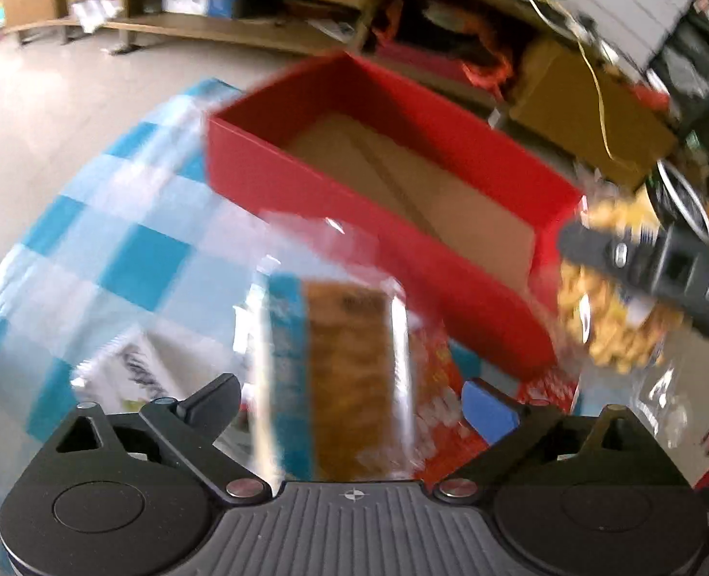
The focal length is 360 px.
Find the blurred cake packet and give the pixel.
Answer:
(340, 373)

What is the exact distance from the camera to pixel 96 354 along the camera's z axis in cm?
18.2

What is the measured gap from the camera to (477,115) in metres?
0.931

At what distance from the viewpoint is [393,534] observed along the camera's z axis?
4.8 centimetres

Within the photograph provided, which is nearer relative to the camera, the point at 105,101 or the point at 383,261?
the point at 383,261

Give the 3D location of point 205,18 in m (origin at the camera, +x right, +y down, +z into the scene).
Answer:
(-0.396, -0.725, 0.709)

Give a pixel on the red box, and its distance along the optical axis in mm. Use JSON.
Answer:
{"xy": [368, 228], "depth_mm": 206}

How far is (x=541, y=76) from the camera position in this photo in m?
0.631

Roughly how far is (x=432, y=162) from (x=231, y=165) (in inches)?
8.07

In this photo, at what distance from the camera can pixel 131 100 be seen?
0.669m

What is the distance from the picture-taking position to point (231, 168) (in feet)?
0.750

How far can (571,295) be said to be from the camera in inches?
5.38

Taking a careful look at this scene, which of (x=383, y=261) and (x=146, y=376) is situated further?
(x=383, y=261)

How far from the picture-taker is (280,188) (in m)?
0.220

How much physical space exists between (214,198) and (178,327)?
0.346ft

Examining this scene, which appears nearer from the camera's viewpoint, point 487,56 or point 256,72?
point 487,56

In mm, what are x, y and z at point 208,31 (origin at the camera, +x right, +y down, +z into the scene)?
(-360, -639, 679)

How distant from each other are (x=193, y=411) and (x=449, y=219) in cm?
26.9

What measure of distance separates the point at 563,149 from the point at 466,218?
3.303 feet
